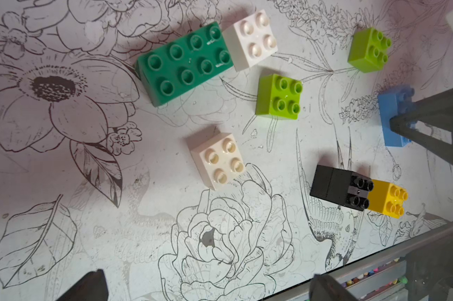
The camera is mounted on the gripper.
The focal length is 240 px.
Prompt: If the long dark green plastic brick located at (176, 67) tows the white square plastic brick located at (250, 41) behind it, which way is the pair heading in the image, right or left?
Response: left

Prompt: Seen by the camera, which item is not farther right, the lime square brick located at (278, 98) or the long dark green plastic brick located at (176, 67)?
Response: the long dark green plastic brick

